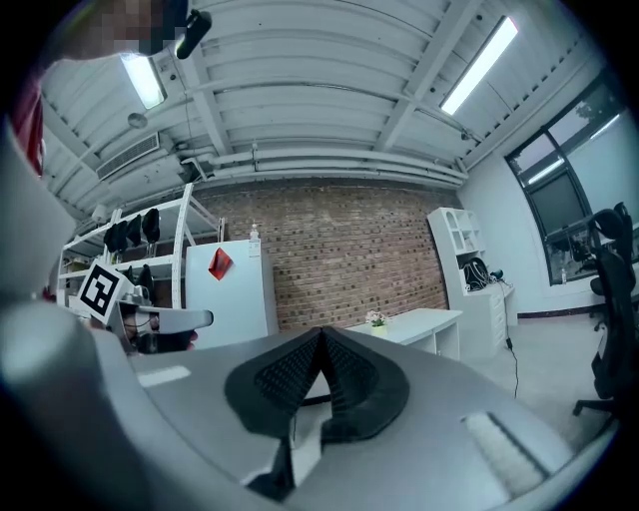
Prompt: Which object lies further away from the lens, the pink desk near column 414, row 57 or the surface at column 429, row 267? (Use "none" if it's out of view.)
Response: none

Prompt: How far apart are the surface at column 298, row 265 and the desk near column 414, row 322 in real space, point to point (feet)? (Use "none" if it's out of view.)
Response: 3.9 ft

Prompt: the depth at the surface at column 288, row 164 (feet)?
Response: 4.9 ft

